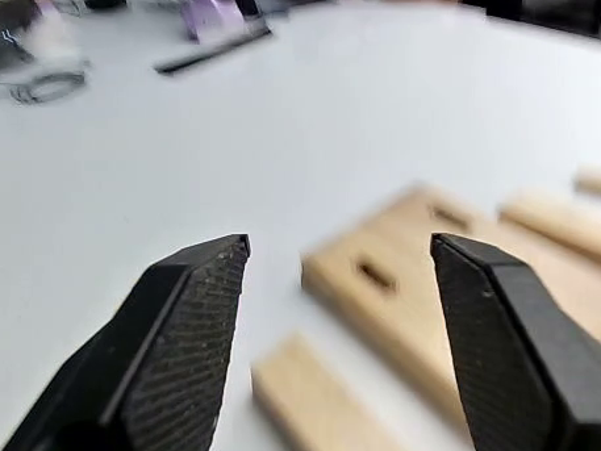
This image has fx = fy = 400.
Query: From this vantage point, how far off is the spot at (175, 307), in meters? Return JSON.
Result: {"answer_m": 0.066}
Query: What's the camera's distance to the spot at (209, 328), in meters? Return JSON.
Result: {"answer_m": 0.079}
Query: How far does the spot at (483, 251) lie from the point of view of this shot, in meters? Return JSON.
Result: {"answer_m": 0.079}
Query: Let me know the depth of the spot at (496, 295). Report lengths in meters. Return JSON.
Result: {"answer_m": 0.065}
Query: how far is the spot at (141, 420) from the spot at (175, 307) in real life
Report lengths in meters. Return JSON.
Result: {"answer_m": 0.017}
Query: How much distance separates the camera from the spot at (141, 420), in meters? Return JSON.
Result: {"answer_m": 0.056}
